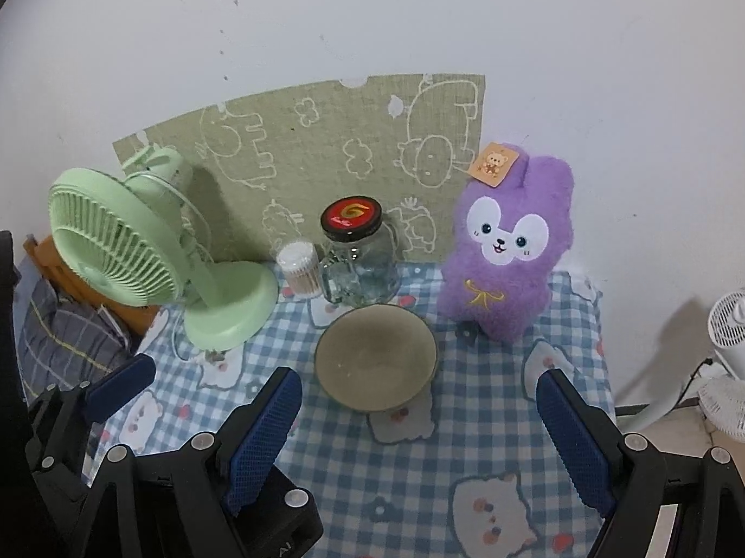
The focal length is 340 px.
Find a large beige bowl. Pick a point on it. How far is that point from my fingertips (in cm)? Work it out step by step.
Where the fingertips would meet: pixel (421, 374), depth ≈ 12.9 cm
Large beige bowl: pixel (377, 356), depth ≈ 37.2 cm
Forward = object depth − fingertip depth = 37.2 − 12.9 = 24.3 cm
Right of the fingertips ≈ -4.8 cm
Down from the fingertips ≈ 4.8 cm
Straight-line distance = √(forward² + right² + down²) = √(24.3² + (-4.8)² + 4.8²) = 25.2 cm
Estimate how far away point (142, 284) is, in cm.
25.4
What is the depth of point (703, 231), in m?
0.384
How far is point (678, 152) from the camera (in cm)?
30.9
